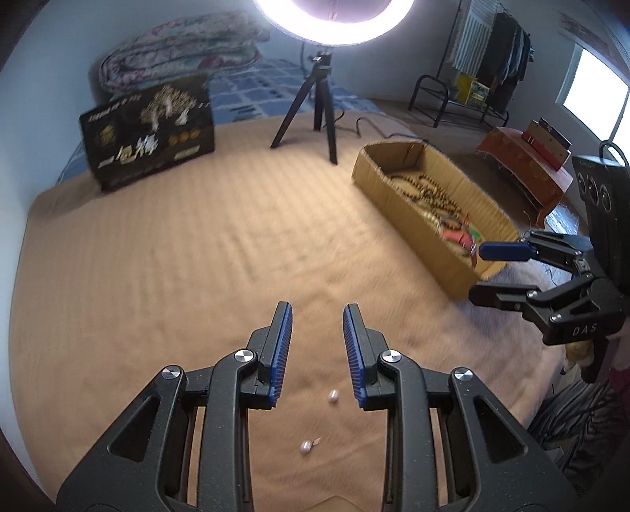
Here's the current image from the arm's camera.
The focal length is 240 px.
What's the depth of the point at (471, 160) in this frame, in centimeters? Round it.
133 cm
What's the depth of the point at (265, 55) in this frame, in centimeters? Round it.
116 cm
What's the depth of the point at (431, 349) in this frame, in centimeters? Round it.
23 cm
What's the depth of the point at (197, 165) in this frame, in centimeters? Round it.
37 cm
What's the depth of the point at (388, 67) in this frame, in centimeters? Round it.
154 cm
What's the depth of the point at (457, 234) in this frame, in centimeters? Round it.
26 cm
